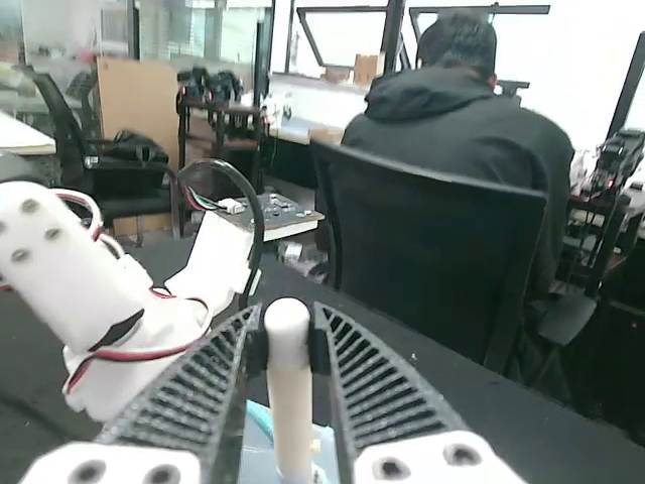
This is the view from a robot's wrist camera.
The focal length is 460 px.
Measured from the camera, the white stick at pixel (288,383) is 13 cm away.
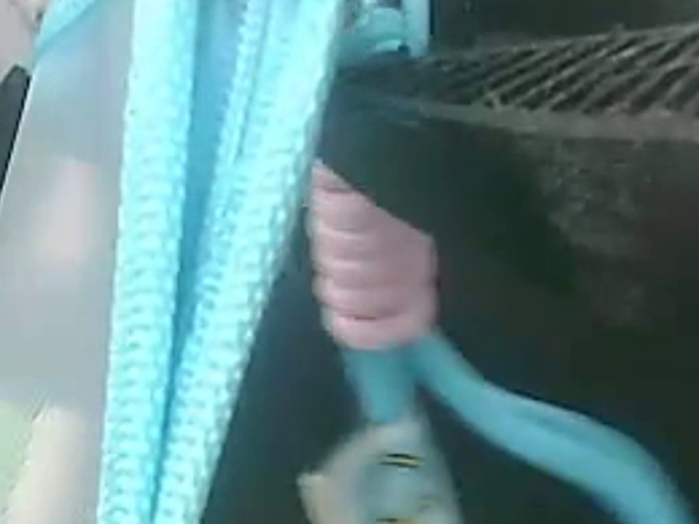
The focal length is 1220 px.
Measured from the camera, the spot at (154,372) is 12 cm away.
